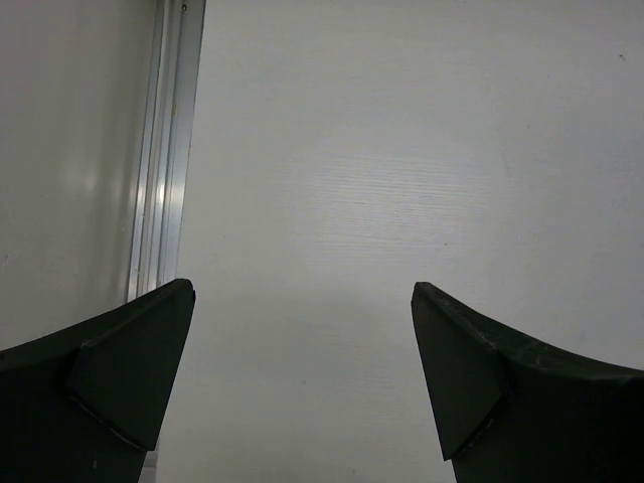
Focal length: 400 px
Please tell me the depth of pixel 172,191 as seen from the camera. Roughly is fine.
Roughly 0.47 meters
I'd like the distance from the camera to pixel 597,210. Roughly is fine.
Roughly 0.43 meters
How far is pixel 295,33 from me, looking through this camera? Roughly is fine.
Roughly 0.48 meters
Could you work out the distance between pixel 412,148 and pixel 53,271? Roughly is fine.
Roughly 0.39 meters
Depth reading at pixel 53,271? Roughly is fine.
Roughly 0.36 meters
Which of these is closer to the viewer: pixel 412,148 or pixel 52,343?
Pixel 52,343
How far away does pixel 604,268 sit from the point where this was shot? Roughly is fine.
Roughly 0.43 meters
